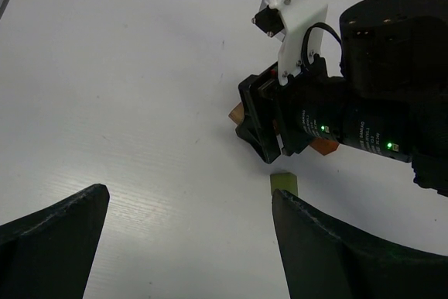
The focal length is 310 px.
gripper to the green block at <282, 180>: go left or go right? Right.
What is the depth gap between the gripper fingertips and the green block at <282, 180>, along the approach direction only (millimeters)? 151 mm.
